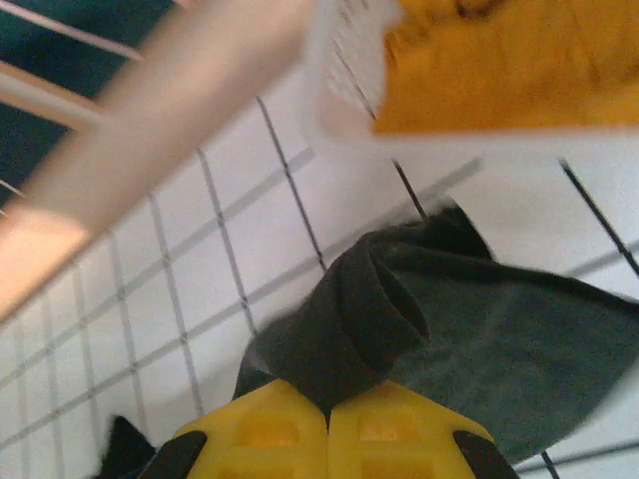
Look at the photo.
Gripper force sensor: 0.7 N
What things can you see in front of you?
I can see a dark cloth held in my yellow gripper, a pale container with something mustard-coloured in it, and a blurry pale bar.
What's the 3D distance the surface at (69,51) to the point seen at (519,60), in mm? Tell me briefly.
Estimated: 362 millimetres.
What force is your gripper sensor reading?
0.7 N
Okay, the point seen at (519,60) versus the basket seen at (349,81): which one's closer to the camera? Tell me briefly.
The point seen at (519,60) sits closer.
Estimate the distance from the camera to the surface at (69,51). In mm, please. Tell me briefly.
It's roughly 344 millimetres from the lens.
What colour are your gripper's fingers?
My gripper's fingers are yellow.
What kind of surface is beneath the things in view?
A white surface with dark grid lines
